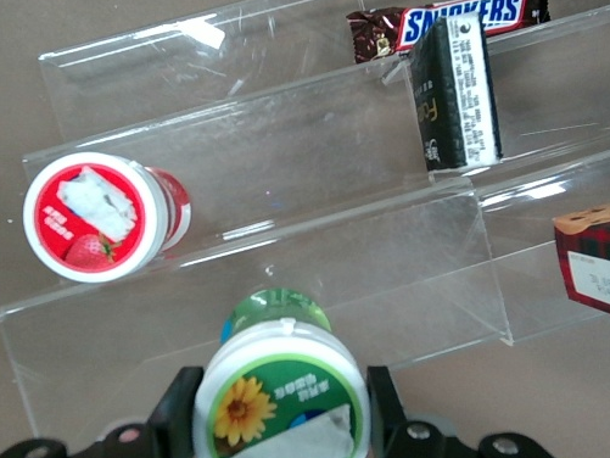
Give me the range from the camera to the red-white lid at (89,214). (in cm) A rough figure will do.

The camera is separated from the red-white lid at (89,214) by 19 cm.

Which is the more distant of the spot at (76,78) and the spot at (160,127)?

Seen from the camera, of the spot at (76,78) and the spot at (160,127) the further one is the spot at (76,78).

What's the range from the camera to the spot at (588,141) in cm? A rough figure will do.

The estimated depth of the spot at (588,141) from the camera is 36 cm.

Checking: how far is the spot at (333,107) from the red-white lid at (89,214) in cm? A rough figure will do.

The Euclidean distance from the spot at (333,107) to the red-white lid at (89,214) measures 22 cm.

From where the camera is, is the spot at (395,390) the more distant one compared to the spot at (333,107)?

no

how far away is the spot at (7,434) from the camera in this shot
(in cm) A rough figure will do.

The camera sees the spot at (7,434) at a depth of 37 cm.

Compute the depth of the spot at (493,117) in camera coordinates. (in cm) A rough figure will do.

In this image, the depth of the spot at (493,117) is roughly 23 cm.

